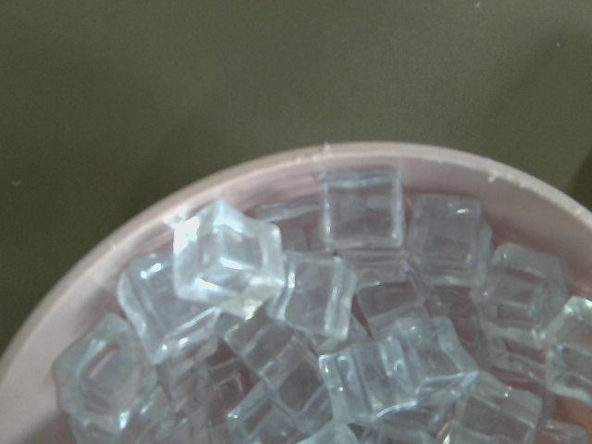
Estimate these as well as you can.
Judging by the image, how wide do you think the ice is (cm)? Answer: 3.2 cm
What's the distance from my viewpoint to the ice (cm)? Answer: 11.6 cm
